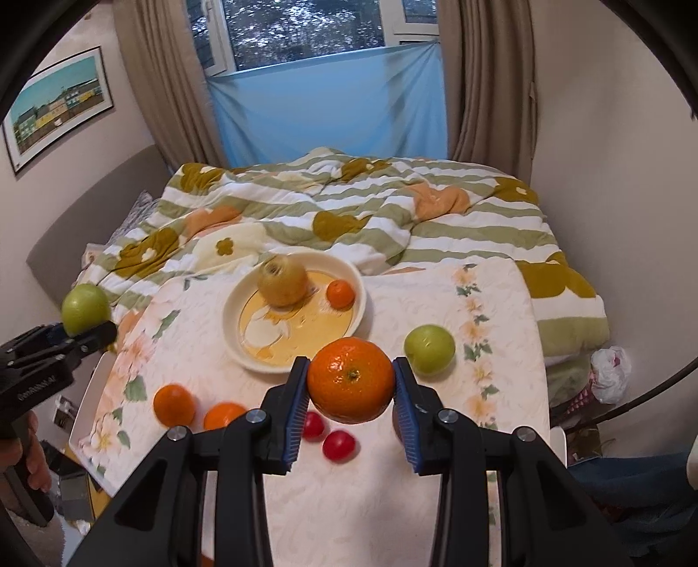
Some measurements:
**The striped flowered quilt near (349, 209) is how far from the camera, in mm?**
883 millimetres.

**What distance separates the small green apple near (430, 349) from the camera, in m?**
0.258 metres.

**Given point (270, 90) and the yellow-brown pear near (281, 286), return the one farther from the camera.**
Point (270, 90).

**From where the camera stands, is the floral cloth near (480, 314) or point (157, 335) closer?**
The floral cloth near (480, 314).

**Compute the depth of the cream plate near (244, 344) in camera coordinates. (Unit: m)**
0.336 metres.

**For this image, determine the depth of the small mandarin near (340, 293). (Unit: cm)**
33.9 centimetres.

